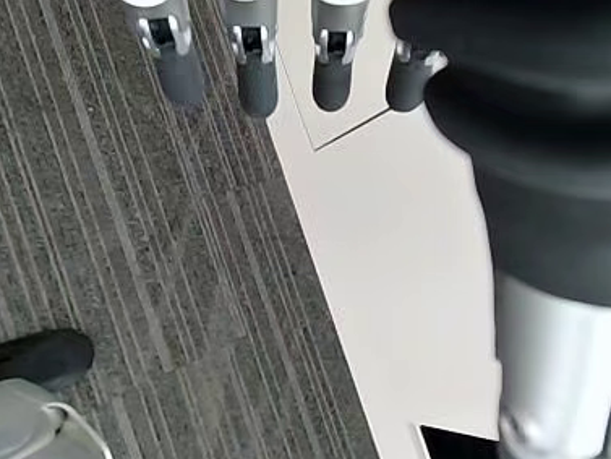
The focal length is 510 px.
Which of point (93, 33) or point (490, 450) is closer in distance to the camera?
point (490, 450)

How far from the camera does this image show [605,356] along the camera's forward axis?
0.181ft

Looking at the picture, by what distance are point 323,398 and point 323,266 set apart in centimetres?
19.3

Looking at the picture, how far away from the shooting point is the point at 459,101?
6.0 centimetres

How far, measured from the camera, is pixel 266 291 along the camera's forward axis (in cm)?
73.6

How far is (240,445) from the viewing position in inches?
26.80

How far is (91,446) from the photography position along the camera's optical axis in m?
0.292

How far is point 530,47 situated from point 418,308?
1.995 ft

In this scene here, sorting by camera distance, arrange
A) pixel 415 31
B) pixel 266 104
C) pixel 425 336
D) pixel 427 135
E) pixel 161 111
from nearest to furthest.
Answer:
pixel 415 31
pixel 266 104
pixel 427 135
pixel 425 336
pixel 161 111

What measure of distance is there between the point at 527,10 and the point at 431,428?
0.704m

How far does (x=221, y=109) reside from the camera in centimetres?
74.8

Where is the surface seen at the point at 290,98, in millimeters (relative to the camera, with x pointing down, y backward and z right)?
(-195, -730, -21)

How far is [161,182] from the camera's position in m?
0.686

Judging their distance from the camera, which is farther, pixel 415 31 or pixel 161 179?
pixel 161 179

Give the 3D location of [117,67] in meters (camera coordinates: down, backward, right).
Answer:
(-0.221, -0.682, -0.253)

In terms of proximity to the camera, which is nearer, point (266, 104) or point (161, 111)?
point (266, 104)

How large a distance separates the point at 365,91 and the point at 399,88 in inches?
18.62

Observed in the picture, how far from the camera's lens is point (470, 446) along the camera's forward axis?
61.8cm

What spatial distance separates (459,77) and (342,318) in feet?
2.398

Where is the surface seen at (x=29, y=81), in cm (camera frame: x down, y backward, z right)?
(-18.2, -62.5, -33.7)

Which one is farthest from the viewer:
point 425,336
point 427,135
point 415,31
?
point 425,336

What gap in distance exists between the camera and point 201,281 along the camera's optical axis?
0.690 metres

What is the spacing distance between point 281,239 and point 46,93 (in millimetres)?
363
